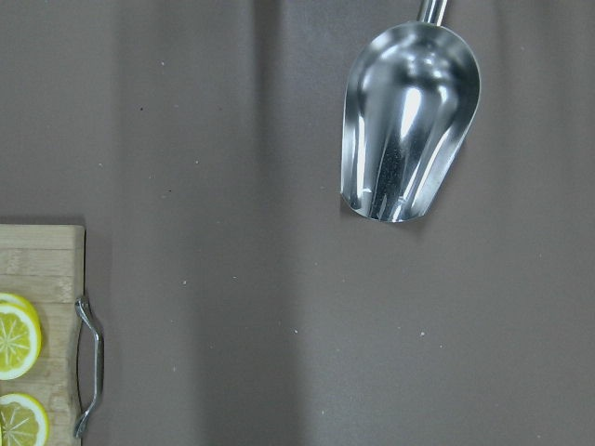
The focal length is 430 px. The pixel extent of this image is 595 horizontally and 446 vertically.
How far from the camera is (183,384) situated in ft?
1.188

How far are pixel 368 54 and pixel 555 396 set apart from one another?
0.304 meters

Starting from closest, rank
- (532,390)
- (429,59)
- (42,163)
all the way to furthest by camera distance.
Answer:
(429,59)
(532,390)
(42,163)

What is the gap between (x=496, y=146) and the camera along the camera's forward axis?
0.348 m

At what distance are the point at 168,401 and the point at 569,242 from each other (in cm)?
35.3

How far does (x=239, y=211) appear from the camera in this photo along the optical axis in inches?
14.31

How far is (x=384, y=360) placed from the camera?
350 mm

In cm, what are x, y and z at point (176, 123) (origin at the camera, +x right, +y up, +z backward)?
(-10.5, 8.5, -37.0)

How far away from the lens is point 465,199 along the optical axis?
1.145ft

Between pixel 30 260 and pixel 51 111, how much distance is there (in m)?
0.131

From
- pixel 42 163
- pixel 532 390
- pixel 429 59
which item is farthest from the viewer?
pixel 42 163

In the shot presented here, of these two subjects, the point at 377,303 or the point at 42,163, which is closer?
the point at 377,303

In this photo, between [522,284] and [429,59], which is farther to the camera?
[522,284]

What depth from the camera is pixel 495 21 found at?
0.351m

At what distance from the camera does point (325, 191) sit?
35.8cm

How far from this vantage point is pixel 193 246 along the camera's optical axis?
366mm

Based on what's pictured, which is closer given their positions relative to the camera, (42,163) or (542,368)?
(542,368)

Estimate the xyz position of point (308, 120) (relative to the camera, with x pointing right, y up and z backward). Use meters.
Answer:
(0.008, 0.085, -0.361)

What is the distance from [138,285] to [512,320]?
0.310 m

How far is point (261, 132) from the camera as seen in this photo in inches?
14.34

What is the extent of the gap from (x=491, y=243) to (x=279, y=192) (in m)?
0.177

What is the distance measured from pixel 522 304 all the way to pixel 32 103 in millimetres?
451

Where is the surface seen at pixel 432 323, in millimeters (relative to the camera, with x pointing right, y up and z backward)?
(109, -83, -348)
